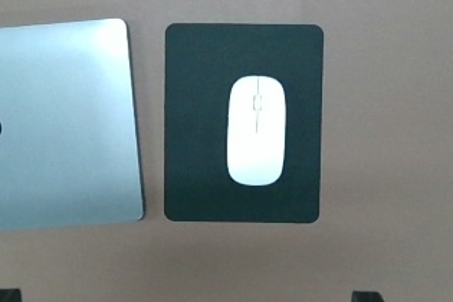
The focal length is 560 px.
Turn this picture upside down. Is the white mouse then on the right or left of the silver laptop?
Left

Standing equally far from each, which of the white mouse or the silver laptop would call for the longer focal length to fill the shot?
The white mouse

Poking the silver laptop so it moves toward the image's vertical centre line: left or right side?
Left

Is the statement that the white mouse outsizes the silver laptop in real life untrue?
Yes

